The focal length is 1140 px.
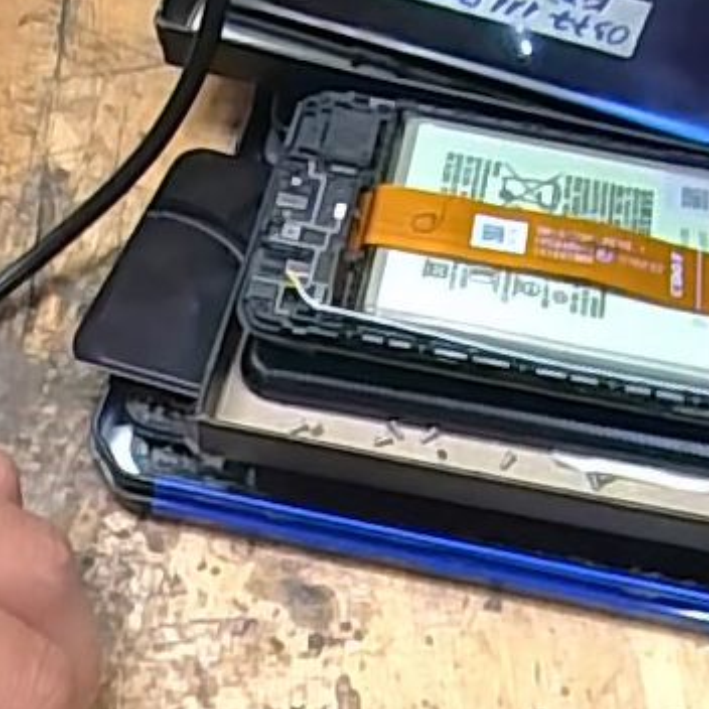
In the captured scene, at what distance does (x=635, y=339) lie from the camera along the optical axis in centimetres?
24.4

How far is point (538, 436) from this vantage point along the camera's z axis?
9.84 inches

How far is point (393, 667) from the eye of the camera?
0.249m

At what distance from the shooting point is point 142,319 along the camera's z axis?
0.272 m

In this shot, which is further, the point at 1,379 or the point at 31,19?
the point at 31,19

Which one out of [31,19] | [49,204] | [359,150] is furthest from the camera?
[31,19]

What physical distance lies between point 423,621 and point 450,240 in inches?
3.34

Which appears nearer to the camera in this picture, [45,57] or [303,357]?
[303,357]

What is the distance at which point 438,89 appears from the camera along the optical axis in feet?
0.973

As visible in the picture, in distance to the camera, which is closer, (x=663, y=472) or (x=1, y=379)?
(x=663, y=472)

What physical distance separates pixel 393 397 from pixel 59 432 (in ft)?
0.275

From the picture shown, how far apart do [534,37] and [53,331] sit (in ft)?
0.485

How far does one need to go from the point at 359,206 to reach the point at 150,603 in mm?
100

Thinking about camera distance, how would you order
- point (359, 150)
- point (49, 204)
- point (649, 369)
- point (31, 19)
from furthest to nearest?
1. point (31, 19)
2. point (49, 204)
3. point (359, 150)
4. point (649, 369)

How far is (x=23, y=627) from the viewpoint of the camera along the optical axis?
0.200 m

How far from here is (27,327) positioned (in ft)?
0.965

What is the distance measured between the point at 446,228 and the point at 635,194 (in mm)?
47

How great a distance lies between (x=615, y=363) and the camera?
0.241 metres

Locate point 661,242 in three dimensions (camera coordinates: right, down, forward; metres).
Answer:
(0.070, -0.025, 0.255)

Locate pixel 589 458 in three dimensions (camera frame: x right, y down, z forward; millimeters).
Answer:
(52, 23, 250)

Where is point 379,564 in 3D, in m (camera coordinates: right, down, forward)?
(0.006, 0.047, 0.260)

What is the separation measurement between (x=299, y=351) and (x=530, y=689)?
8.8 centimetres

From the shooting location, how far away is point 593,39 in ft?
0.985
